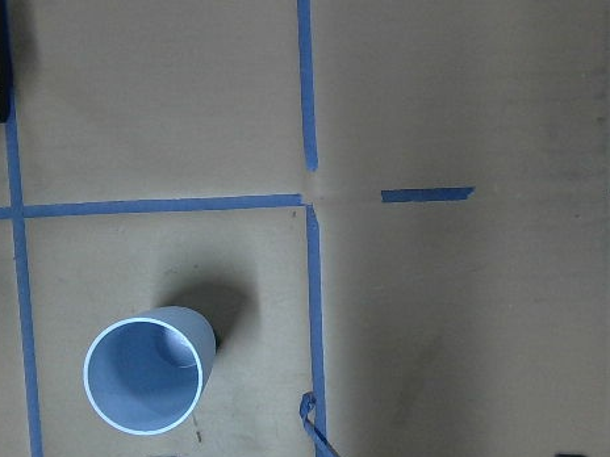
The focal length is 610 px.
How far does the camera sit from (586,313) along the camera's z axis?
483 millimetres

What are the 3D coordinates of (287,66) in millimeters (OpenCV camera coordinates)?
(-14, -128, 481)

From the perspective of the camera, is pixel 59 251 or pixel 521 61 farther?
pixel 59 251

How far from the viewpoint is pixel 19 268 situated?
505mm

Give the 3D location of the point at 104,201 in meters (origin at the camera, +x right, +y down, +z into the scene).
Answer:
(-0.162, -0.022, 0.497)

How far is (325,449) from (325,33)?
33.6cm

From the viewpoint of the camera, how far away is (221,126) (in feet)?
1.600

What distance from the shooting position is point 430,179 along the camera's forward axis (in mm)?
482

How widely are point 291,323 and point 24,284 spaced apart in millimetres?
222

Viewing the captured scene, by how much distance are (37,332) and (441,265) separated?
337 millimetres

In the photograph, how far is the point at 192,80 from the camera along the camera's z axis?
48.6cm

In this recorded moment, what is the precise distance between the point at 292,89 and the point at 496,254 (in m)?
0.209

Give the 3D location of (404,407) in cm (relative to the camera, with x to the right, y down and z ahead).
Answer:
(8.2, 14.8, 49.7)

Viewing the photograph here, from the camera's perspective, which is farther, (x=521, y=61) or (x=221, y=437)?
(x=221, y=437)

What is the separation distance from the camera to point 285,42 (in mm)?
480

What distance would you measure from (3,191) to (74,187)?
2.29 inches

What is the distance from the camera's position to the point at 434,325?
19.32 inches

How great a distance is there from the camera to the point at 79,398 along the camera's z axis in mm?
512

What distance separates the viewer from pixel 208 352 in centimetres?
43.4

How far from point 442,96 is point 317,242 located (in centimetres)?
15.2
